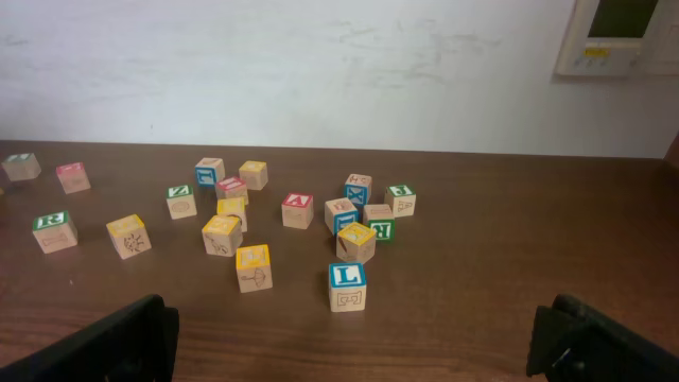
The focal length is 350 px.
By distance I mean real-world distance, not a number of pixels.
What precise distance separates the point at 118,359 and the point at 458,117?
627 mm

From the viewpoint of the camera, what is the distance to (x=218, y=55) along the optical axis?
0.572 m

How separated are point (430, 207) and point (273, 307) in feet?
0.839

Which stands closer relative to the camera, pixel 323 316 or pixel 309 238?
pixel 323 316

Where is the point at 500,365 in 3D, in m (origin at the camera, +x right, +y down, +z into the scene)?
(0.126, 0.136, 0.263)

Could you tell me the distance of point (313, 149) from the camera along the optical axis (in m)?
0.641

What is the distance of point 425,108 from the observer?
0.610 meters

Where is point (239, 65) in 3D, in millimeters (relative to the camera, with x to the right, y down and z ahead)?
(-164, -210, 579)

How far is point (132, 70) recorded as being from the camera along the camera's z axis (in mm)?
587

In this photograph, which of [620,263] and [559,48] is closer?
[620,263]

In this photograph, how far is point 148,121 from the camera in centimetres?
63.3

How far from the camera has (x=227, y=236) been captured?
1.183 feet

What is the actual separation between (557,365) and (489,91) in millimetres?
589

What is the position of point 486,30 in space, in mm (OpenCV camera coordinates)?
(239, -255, 545)

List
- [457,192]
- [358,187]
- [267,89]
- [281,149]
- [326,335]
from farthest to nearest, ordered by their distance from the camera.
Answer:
[281,149], [267,89], [457,192], [358,187], [326,335]

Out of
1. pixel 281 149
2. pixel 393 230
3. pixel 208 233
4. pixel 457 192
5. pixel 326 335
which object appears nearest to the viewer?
pixel 326 335

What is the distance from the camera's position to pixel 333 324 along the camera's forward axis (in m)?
0.296

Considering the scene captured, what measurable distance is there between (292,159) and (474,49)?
1.160 feet

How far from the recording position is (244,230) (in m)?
0.413

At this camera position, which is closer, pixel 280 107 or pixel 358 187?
pixel 358 187

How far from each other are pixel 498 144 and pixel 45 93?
83.0cm

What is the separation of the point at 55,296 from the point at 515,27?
69.0 centimetres

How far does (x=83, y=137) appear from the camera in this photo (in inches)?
25.67
